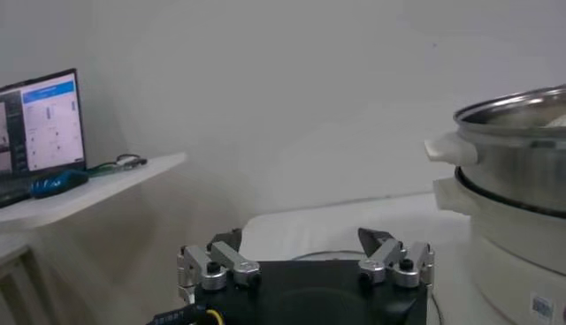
Estimate how far from the lens the spot at (417,160) is. Reply in plain English.
Answer: The spot at (417,160) has a depth from the camera of 0.671 m.
In this picture, how far from the camera is the spot at (261,140)? Reply in plain English.
Answer: Along the camera's viewing axis, the spot at (261,140) is 0.731 m out.
quick check: the spot at (377,80) or the spot at (87,64) closer to cam? Reply in plain English.
Answer: Of the spot at (377,80) and the spot at (87,64), the shallower in depth is the spot at (377,80).
Could you check if the spot at (299,170) is closer to the camera than 0.3 m? Reply YES or NO.
Answer: NO
i need the depth for the spot at (408,231)
Reply in plain English.
Answer: In this image, the depth of the spot at (408,231) is roughly 0.536 m.
camera to the spot at (241,201) distance pls
Reply in plain English.
Answer: The spot at (241,201) sits 0.784 m from the camera.
